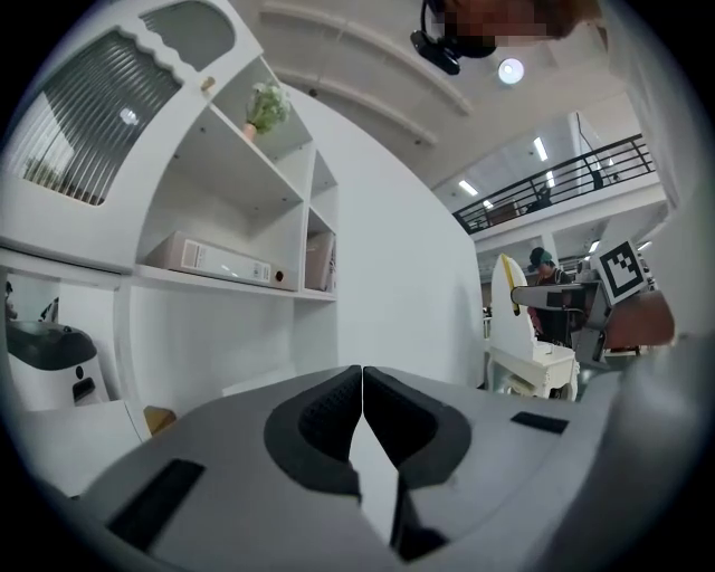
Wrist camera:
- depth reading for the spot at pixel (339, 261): 3 ft
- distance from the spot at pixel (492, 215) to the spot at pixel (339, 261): 15 ft
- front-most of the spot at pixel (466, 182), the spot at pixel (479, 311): The spot at pixel (479, 311)
